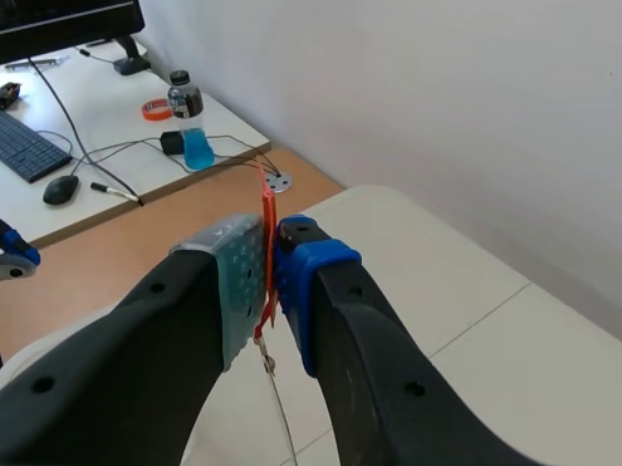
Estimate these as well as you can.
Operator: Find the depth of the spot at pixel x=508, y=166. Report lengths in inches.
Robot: 27.2 inches
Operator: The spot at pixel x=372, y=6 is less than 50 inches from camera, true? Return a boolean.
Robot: True
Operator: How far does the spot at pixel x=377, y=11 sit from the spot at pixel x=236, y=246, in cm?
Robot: 74.9 centimetres
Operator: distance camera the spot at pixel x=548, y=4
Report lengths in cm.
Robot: 53.9 centimetres
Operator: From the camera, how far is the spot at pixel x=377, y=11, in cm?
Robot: 76.3 centimetres
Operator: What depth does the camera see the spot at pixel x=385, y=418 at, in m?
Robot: 0.061 metres
